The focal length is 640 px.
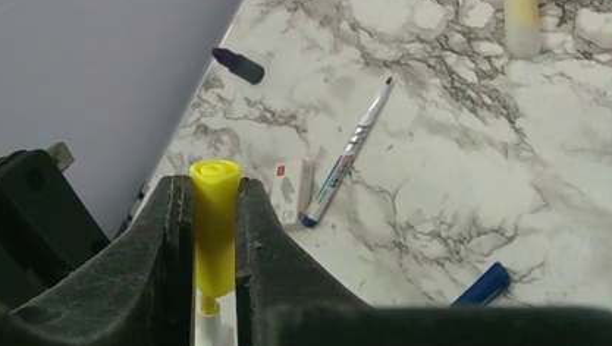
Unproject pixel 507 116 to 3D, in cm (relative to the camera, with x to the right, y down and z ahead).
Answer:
(13.2, -3.9, 43.6)

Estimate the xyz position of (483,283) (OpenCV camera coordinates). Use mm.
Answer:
(105, 65, 403)

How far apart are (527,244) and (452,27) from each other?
175 millimetres

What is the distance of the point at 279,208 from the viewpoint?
52.6 cm

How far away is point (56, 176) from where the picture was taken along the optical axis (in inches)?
8.27

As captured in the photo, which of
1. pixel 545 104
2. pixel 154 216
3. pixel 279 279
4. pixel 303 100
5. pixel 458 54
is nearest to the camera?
pixel 279 279

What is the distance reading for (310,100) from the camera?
1.855 ft

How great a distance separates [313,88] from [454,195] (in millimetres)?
179

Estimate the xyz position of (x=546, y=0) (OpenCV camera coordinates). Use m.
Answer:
(0.162, -0.118, 0.441)

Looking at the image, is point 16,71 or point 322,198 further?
point 16,71

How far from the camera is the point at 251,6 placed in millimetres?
670

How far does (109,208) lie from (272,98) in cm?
26.3

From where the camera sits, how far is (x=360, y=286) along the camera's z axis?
473 millimetres

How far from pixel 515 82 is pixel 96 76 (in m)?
0.435

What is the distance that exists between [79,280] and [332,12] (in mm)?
524

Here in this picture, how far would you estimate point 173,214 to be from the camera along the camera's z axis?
114 mm

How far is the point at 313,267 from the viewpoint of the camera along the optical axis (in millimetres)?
93

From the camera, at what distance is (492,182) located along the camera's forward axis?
16.87 inches

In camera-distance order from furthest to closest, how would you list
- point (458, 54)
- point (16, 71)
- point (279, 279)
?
point (16, 71) → point (458, 54) → point (279, 279)

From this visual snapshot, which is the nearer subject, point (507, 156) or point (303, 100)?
point (507, 156)

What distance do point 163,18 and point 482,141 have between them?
403 millimetres

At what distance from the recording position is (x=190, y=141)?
66.9 centimetres

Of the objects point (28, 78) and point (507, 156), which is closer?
point (507, 156)
